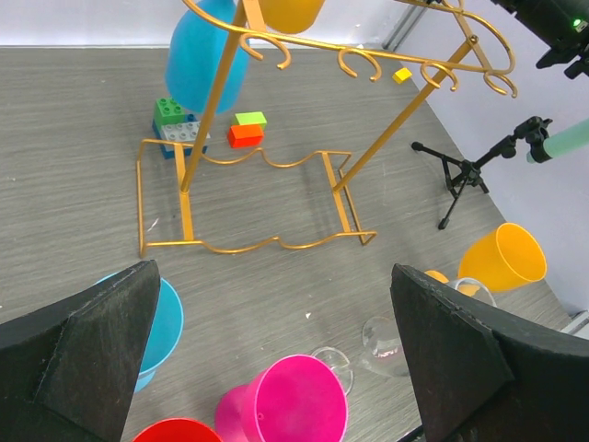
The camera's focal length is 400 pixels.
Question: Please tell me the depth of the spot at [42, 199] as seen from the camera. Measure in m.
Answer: Around 0.482 m.

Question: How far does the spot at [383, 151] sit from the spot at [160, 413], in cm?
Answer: 59.0 cm or so.

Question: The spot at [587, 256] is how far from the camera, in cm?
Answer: 76.3 cm.

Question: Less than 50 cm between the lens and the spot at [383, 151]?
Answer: no

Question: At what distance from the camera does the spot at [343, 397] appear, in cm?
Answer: Estimated at 33.9 cm.

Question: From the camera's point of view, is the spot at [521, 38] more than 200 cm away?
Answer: no

